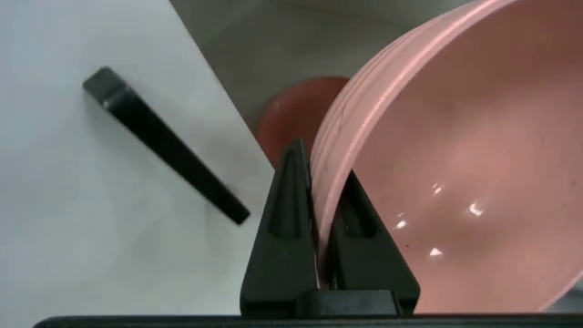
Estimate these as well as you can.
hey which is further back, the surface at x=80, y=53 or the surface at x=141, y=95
surface at x=141, y=95
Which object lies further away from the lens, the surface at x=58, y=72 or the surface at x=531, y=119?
surface at x=531, y=119
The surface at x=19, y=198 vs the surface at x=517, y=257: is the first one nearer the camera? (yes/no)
yes
